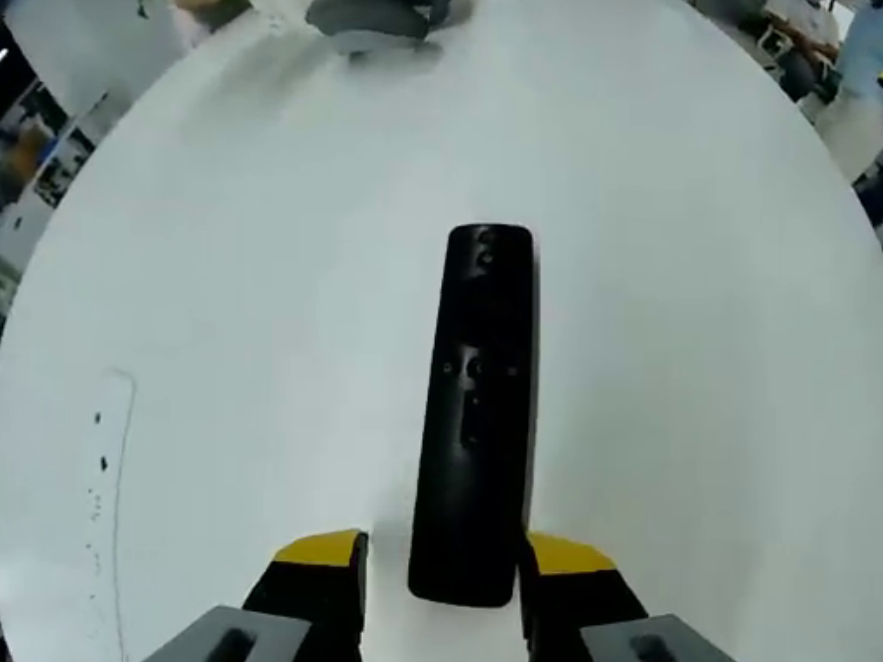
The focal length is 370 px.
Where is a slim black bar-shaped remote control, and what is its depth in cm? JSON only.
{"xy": [466, 546], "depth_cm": 11.7}
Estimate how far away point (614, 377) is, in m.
0.143
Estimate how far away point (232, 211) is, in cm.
20.7
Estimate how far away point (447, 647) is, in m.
0.113
